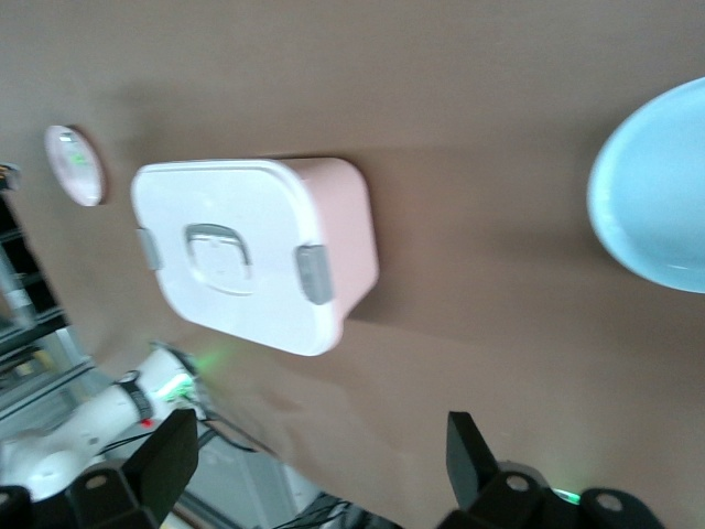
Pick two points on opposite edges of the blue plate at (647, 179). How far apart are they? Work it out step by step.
Actual span ≈ 15.7 cm
Opposite edges: (646, 105), (646, 278)
Apparent span = 278 - 105 = 173 px
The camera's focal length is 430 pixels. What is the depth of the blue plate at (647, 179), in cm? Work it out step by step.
Depth = focal length · actual span / apparent span = 430 · 15.7 / 173 = 39.0 cm
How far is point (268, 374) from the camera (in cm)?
89.3
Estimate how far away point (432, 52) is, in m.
0.440
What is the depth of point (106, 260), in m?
1.122
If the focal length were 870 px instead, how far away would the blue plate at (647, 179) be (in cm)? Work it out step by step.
Depth = focal length · actual span / apparent span = 870 · 15.7 / 173 = 79.0 cm
